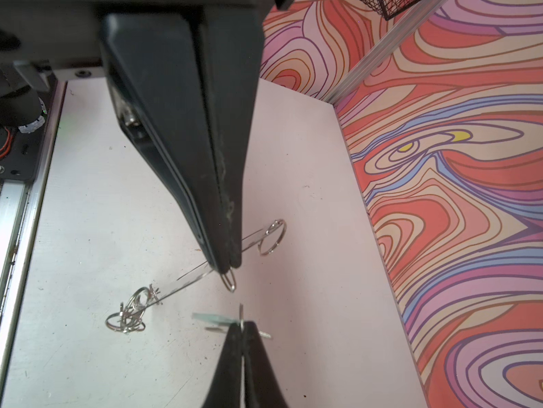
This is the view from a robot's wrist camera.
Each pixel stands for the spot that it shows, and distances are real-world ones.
### How far would I have to move to get from pixel (337, 283) to pixel (202, 388) in a straight line?
~33.1 cm

### How far would I have to move to get from pixel (378, 319) to pixel (377, 146) in a straight line?
~43.6 cm

### How far would I have to move to get from pixel (421, 272) to pixel (87, 226) in a straight line?
~70.2 cm

### Is pixel (337, 283) at less than 35 cm from the camera?
No

### Need the farther of pixel (496, 266) and pixel (202, 388) from the camera.
Pixel (496, 266)

### Find which of pixel (87, 226) and pixel (378, 319) lies farther from the camera.
Pixel (378, 319)

